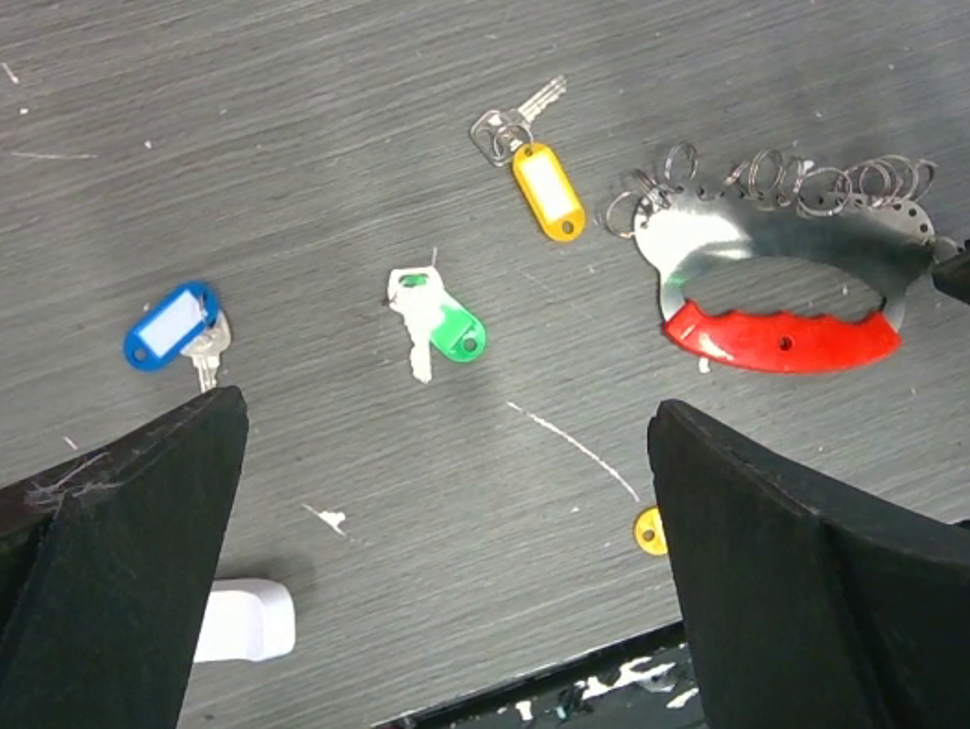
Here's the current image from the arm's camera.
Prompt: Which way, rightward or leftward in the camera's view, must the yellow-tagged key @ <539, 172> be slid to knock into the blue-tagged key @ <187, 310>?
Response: leftward

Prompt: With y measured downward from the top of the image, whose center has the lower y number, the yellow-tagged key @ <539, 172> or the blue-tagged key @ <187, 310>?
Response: the yellow-tagged key

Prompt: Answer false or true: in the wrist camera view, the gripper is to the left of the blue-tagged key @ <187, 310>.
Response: false

